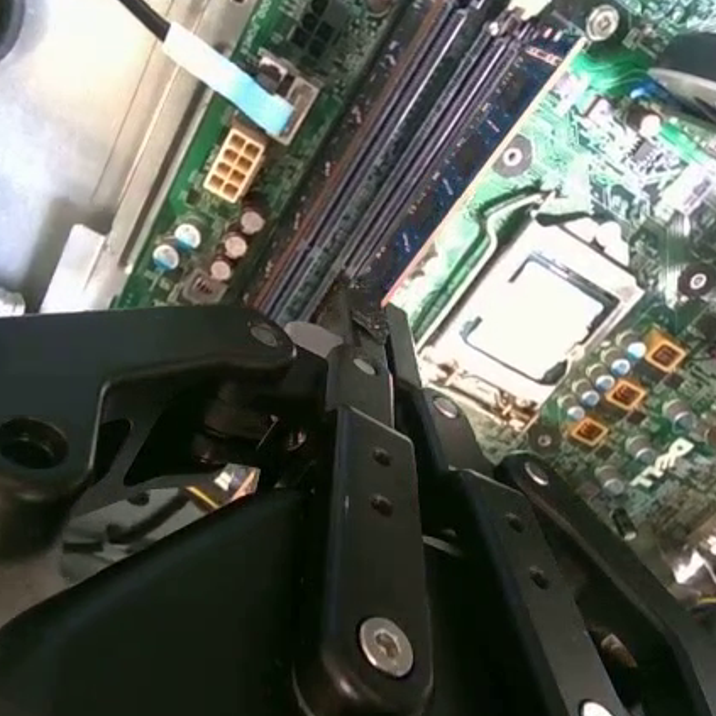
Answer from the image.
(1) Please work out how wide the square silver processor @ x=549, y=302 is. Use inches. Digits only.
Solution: 2.2
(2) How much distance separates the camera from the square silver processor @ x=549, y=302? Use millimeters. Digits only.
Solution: 211
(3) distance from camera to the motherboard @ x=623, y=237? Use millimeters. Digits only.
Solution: 204
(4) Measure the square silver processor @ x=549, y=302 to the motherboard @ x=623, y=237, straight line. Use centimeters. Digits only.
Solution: 2.9
